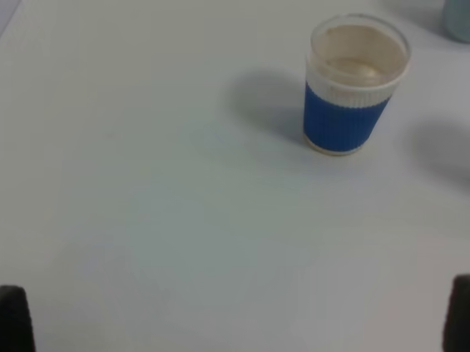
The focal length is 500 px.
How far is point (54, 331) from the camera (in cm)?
34.1
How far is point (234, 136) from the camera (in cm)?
44.4
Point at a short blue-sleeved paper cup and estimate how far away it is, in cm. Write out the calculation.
Location: (358, 60)
Edge pixels: (306, 77), (393, 93)
Size in pixels = √((393 − 306)² + (93 − 77)²) = 88 px
Physical size ≈ 6.2 cm
Distance = focal length × physical size / size in pixels = 500 × 6.2 / 88 = 35.2 cm
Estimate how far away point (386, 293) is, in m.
0.359
